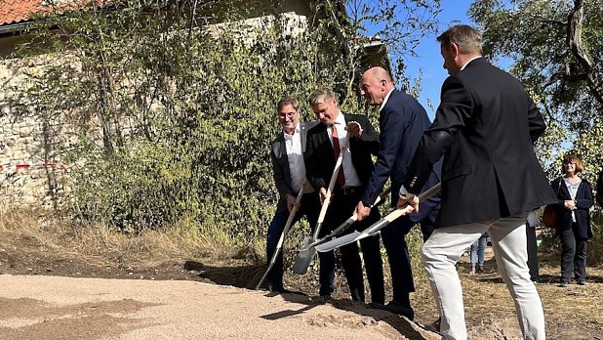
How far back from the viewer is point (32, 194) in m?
12.1

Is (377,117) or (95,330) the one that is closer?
(95,330)

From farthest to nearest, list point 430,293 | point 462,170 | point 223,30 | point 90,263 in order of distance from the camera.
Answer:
point 223,30, point 90,263, point 430,293, point 462,170

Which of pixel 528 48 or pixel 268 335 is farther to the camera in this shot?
pixel 528 48

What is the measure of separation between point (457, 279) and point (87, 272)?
5.06 meters

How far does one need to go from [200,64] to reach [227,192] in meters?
2.30

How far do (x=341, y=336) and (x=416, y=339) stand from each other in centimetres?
53

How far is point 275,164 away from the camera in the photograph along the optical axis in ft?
19.0

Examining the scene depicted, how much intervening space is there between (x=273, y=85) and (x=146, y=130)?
2.57m

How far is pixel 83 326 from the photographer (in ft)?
13.2

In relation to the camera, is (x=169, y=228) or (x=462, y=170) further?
(x=169, y=228)

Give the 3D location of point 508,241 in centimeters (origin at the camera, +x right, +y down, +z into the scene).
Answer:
(110, 38, 349)

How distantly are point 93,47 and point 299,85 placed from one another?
3814 millimetres

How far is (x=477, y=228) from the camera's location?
3425 millimetres

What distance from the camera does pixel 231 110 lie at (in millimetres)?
9053

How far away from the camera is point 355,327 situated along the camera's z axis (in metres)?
3.90

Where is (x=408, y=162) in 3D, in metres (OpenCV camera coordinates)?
(0.72, -0.05, 4.44)

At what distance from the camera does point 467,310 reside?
236 inches

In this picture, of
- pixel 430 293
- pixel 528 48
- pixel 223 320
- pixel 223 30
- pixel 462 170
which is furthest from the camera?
pixel 528 48

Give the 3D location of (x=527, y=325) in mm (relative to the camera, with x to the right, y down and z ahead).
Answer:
(1197, 825, 3493)

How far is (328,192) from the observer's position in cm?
492

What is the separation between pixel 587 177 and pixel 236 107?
21.9 feet

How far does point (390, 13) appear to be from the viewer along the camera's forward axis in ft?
30.6
